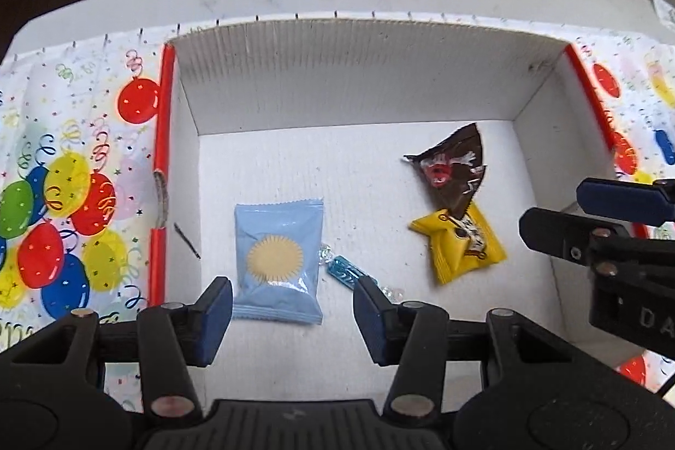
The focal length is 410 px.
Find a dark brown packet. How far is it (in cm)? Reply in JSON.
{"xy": [450, 168], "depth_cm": 27.5}
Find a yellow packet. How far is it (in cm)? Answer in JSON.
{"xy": [466, 244], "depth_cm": 25.8}
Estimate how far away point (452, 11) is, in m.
0.39
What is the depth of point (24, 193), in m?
0.29
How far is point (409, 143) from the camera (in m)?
0.32
